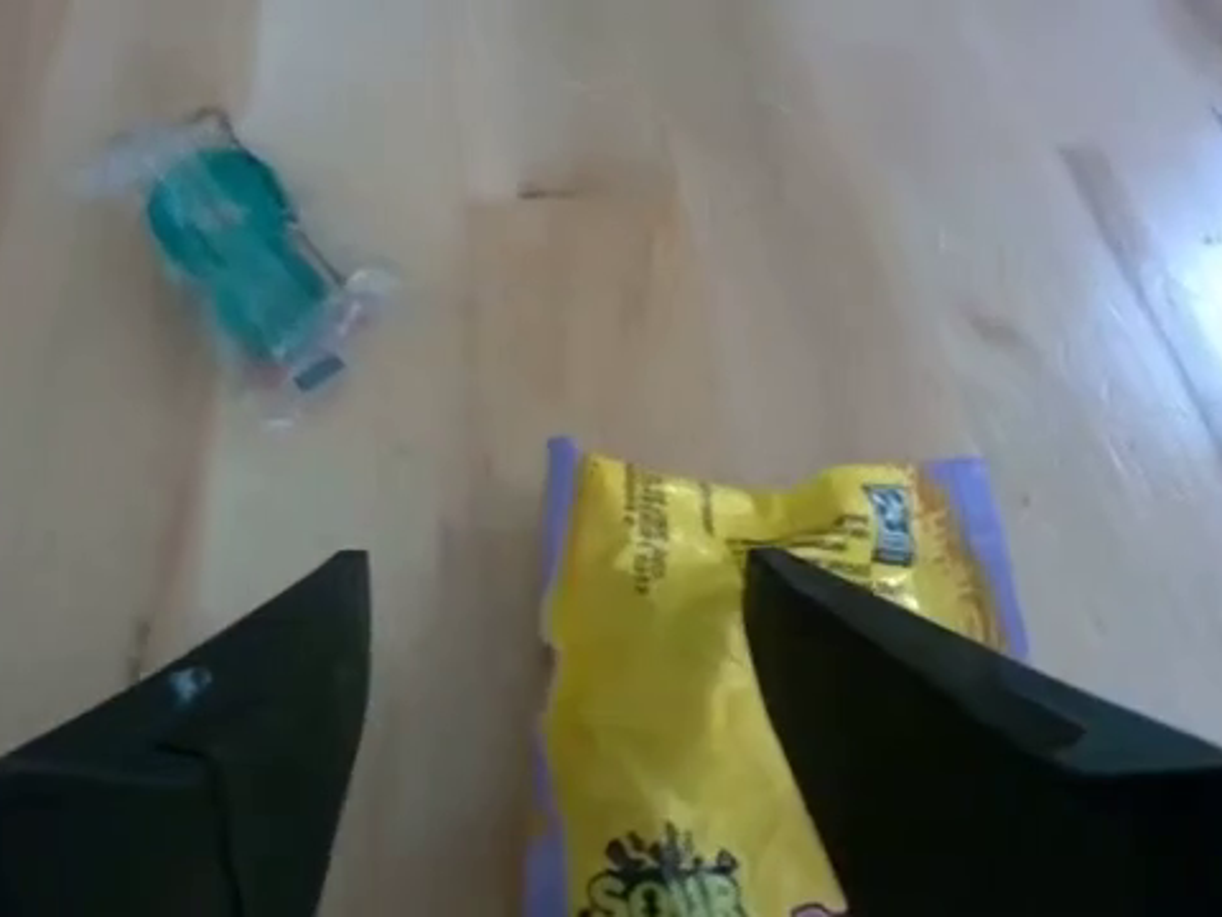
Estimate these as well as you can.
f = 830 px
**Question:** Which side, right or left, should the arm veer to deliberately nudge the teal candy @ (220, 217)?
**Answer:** left

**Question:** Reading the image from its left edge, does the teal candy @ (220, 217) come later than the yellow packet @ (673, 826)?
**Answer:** no

